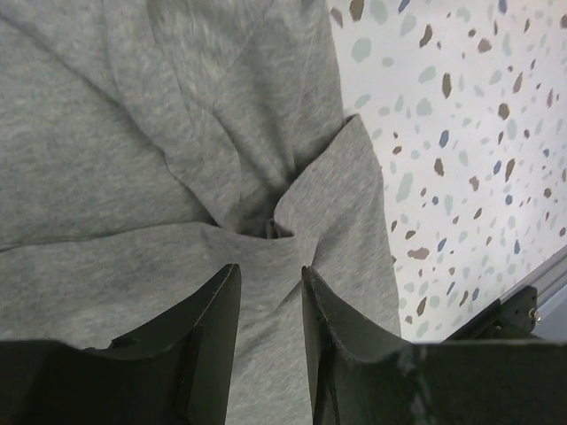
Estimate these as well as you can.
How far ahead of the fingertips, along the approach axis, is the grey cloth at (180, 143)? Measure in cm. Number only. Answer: 5.8
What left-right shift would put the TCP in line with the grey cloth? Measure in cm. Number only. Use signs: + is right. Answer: -4.5
